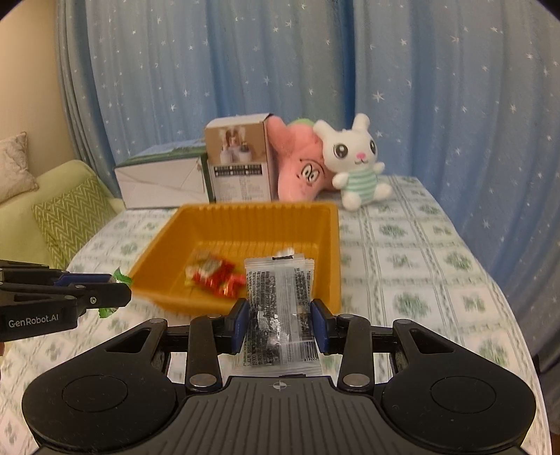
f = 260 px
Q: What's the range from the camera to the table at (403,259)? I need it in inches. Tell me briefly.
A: The depth of the table at (403,259) is 14.9 inches.
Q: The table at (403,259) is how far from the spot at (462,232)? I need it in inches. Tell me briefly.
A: The estimated distance from the table at (403,259) to the spot at (462,232) is 20.9 inches.
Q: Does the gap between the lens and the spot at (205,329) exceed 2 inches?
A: yes
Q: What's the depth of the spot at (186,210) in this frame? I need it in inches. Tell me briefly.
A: The depth of the spot at (186,210) is 17.1 inches.
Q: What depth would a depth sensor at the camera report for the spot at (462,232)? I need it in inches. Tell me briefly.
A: From the viewpoint of this photo, the spot at (462,232) is 27.9 inches away.
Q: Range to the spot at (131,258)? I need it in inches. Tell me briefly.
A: The z-distance from the camera to the spot at (131,258) is 17.4 inches.
